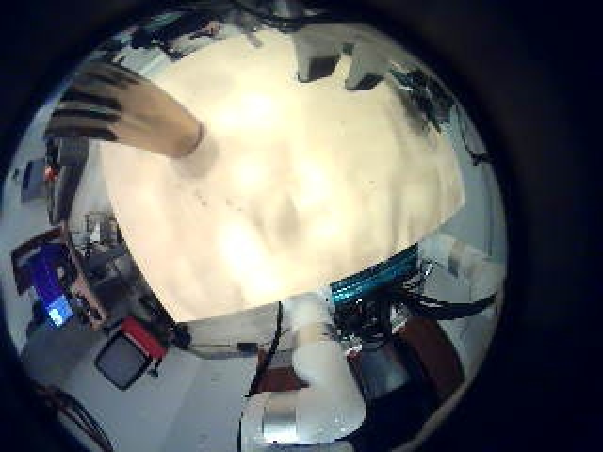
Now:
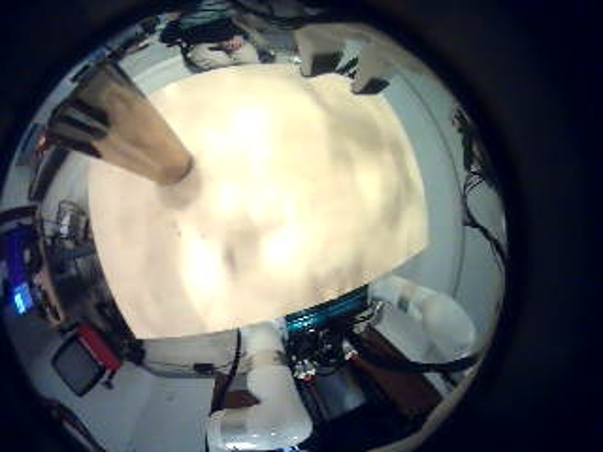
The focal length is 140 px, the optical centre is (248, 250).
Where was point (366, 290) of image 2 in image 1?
[416, 251]
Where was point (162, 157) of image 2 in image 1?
[173, 127]
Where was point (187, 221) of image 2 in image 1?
[209, 190]
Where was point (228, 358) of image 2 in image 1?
[272, 335]
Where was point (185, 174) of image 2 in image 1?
[198, 142]
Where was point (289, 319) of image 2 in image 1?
[334, 288]
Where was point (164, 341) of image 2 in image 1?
[208, 323]
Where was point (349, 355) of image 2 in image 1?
[396, 328]
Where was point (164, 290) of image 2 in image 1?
[199, 269]
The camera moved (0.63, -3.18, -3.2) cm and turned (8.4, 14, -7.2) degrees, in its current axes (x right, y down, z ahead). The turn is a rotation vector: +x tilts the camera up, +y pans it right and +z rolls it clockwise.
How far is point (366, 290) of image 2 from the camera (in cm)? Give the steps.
In image 1: (416, 251)
Lens distortion: too large to triangulate
Depth by eye ≈ 39.5 cm
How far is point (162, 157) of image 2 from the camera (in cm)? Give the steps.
In image 1: (173, 127)
Lens distortion: too large to triangulate
Depth by eye ≈ 18.0 cm
